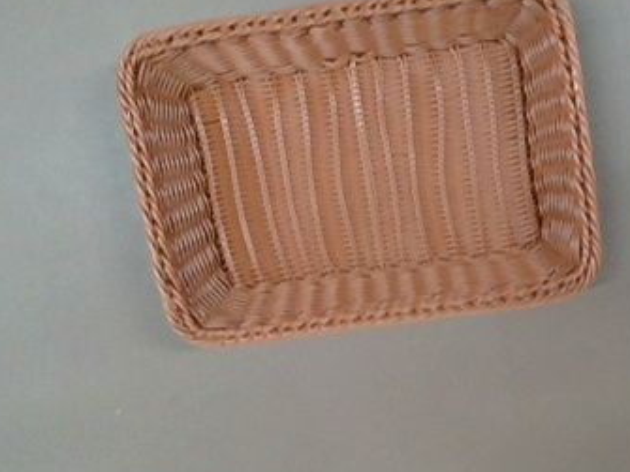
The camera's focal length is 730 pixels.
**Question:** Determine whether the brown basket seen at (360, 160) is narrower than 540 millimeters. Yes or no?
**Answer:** Yes

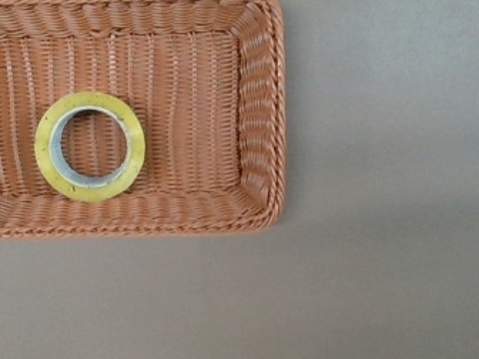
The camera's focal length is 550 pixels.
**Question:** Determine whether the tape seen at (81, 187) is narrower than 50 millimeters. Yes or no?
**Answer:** No

